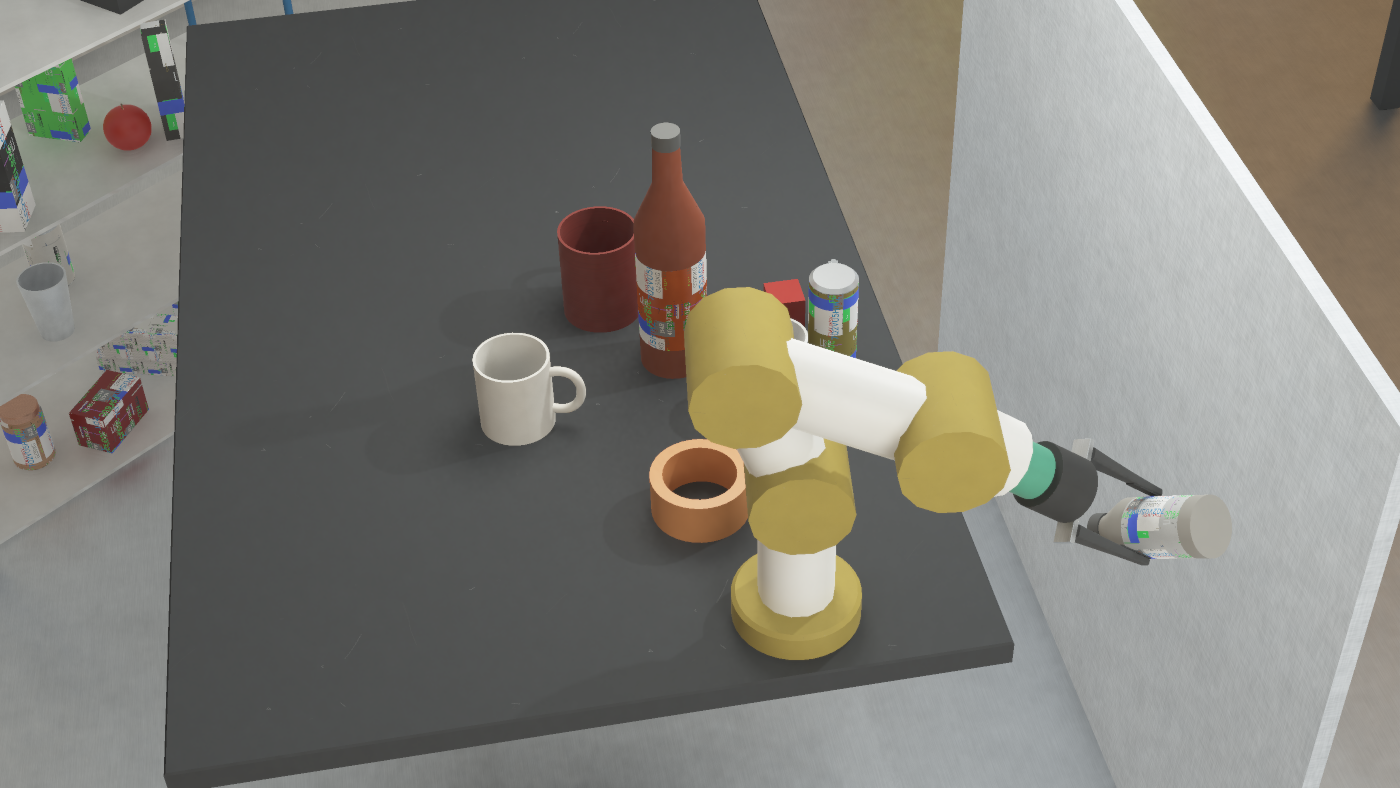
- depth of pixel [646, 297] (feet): 6.9
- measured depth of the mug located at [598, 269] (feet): 7.1
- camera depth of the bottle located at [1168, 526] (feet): 5.9
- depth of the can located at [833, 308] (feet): 6.8
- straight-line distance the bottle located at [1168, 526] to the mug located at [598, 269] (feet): 2.3
